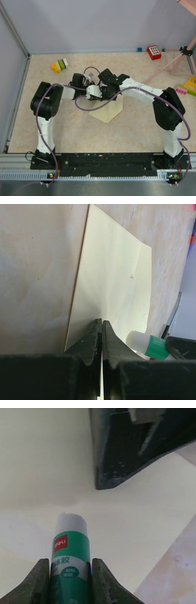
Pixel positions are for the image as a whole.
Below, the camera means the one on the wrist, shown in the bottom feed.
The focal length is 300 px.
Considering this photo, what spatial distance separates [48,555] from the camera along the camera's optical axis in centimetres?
20.5

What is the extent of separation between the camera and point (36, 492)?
0.182 meters

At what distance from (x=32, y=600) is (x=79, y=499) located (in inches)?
4.30

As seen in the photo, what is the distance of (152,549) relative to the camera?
0.232 metres

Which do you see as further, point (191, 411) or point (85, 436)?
point (85, 436)

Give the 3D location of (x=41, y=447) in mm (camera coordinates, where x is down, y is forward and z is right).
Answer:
(-33, 171, -32)

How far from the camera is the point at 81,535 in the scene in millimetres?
152

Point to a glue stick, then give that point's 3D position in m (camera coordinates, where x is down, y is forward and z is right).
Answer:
(69, 596), at (0.037, 0.120, -0.012)

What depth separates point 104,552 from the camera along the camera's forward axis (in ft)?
0.717

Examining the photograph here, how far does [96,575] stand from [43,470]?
0.272ft

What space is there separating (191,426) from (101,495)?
0.073m

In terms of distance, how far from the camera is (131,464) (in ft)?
0.535

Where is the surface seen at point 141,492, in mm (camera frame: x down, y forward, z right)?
(-9, 206, 29)

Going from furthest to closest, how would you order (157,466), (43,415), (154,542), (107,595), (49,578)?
(154,542)
(157,466)
(43,415)
(49,578)
(107,595)

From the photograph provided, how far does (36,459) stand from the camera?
174 millimetres

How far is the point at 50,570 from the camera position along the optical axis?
0.137 m

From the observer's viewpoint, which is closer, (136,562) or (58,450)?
(58,450)
